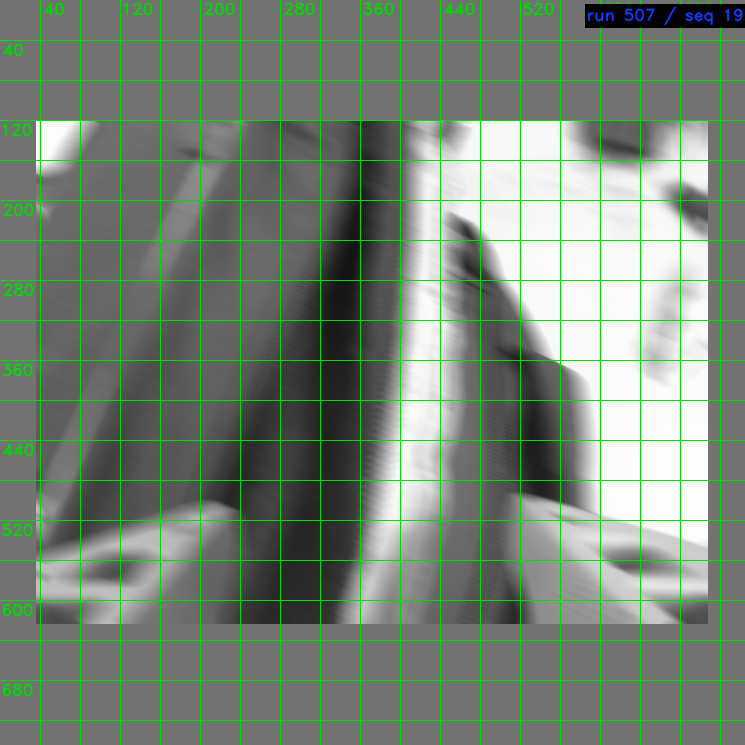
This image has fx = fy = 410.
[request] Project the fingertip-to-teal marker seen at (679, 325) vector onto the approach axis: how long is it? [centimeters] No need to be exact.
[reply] About 16 cm.
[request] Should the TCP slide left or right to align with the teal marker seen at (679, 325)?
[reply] Right.
